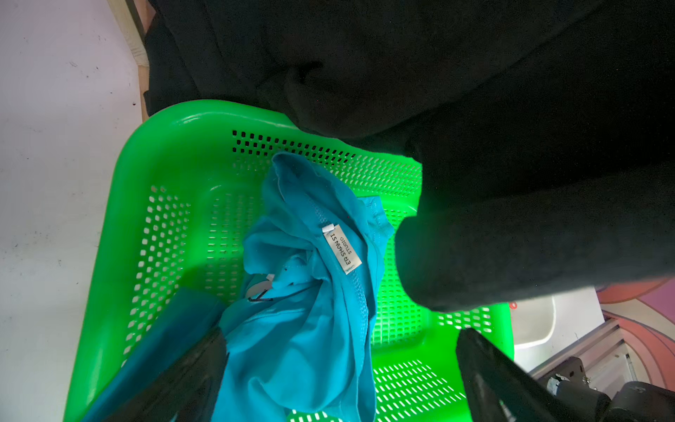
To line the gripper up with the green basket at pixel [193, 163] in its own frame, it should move 13.1 cm left and 2.5 cm up.
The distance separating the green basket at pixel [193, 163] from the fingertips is 19.7 cm.
